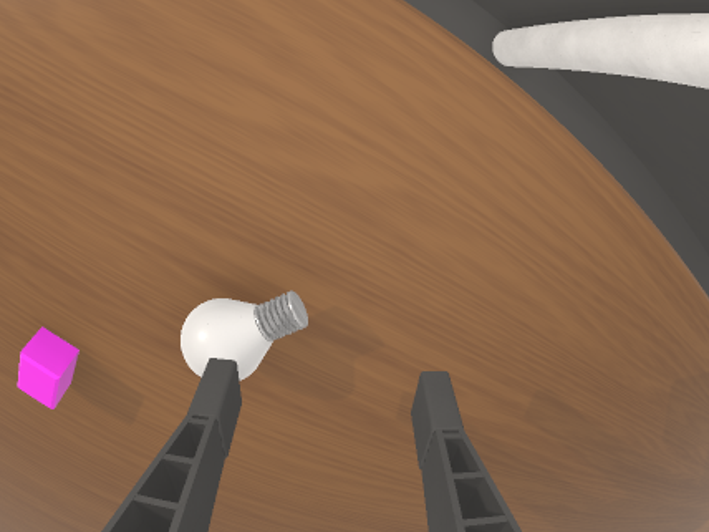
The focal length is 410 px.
Query: Along the viewing direction, how far away is the block near (47, 367)? [millimeters]
Result: approx. 140 millimetres
Query: Report the point-to-point distance between the spot at pixel (184, 158) and the bulb near (239, 330). [millimeters]
Result: approx. 61 millimetres
Query: how far is it the spot at pixel (332, 507) to the block near (47, 367)
[millimeters]
Result: approx. 182 millimetres
Query: Estimate how far from the lens the bulb near (239, 330) is. [millimeters]
Result: approx. 131 millimetres
